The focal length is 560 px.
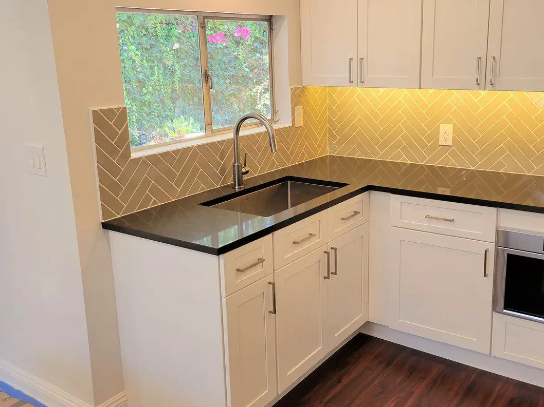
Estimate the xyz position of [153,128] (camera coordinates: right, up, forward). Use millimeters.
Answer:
(-542, 350, 2651)

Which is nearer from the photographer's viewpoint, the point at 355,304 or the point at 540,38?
the point at 540,38

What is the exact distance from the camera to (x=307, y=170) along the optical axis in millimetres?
3229

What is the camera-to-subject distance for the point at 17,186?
249cm

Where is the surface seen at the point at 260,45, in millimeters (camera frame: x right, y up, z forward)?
(-60, 893, 3181)

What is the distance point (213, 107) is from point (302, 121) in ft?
2.20

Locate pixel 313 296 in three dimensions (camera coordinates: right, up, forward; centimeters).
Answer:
(19, -43, 261)

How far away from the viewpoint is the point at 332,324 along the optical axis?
2.78 metres

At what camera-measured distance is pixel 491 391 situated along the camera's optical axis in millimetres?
2635

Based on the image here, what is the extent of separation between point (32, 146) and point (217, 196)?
0.82 meters

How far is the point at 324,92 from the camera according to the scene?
11.6ft

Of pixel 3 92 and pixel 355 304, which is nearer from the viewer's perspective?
pixel 3 92

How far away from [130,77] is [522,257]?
6.31 ft

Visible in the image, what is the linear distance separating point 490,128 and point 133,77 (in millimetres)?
1880

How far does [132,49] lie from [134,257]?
0.90m

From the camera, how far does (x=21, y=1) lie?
7.11 ft

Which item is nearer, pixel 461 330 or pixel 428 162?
pixel 461 330

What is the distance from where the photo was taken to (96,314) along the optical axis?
243cm

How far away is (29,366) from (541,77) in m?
2.78

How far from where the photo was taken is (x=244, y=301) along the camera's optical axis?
219 centimetres

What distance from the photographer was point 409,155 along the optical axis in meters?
3.33
